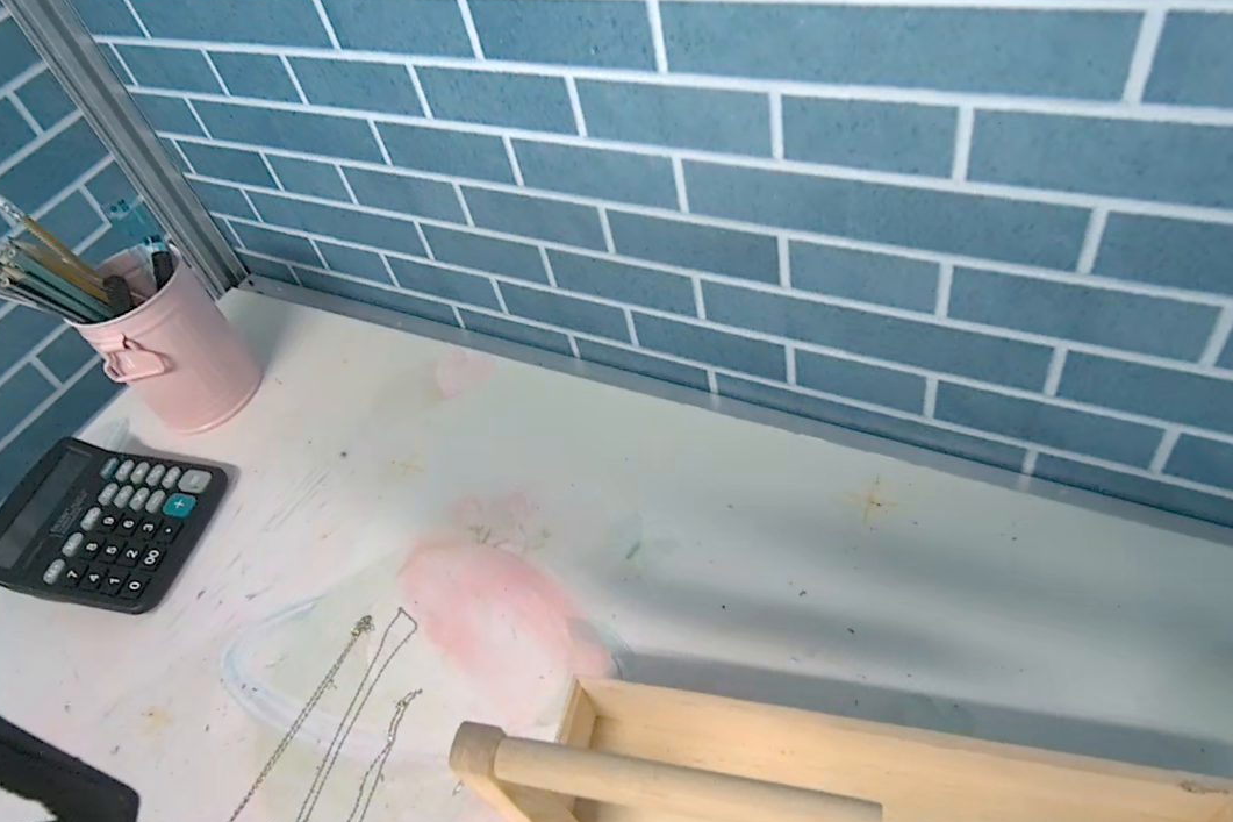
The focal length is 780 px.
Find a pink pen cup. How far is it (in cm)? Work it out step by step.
Location: (171, 347)
Opposite edges: (110, 377), (216, 305)
Size in the image = √((216 − 110)² + (377 − 305)²) = 128 px
True size ≈ 9.4 cm
Depth = focal length × true size / size in the image = 780 × 9.4 / 128 = 57.3 cm
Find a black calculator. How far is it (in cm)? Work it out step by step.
Location: (101, 521)
Opposite edges: (84, 603), (113, 452)
Size in the image = √((113 − 84)² + (603 − 452)²) = 154 px
True size ≈ 11.8 cm
Depth = focal length × true size / size in the image = 780 × 11.8 / 154 = 59.8 cm
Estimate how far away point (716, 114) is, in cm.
42.1
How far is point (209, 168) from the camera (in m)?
0.714
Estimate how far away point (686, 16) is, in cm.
39.0
